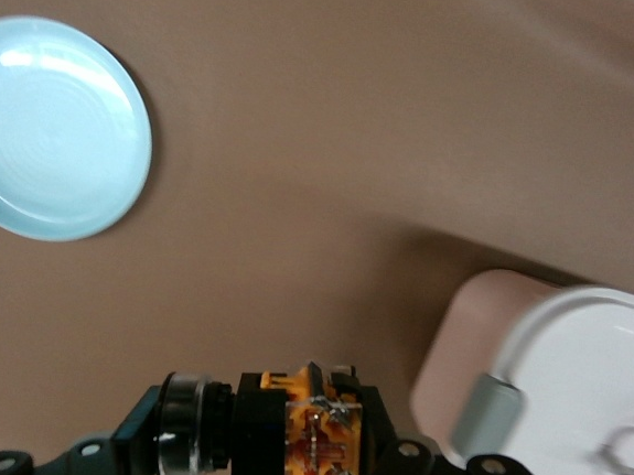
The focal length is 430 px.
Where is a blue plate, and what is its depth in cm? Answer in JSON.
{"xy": [44, 125], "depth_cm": 37.8}
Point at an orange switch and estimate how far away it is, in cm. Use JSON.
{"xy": [291, 434], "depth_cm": 13.3}
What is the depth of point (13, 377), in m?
0.442
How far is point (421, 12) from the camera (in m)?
0.378
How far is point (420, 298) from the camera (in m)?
0.449
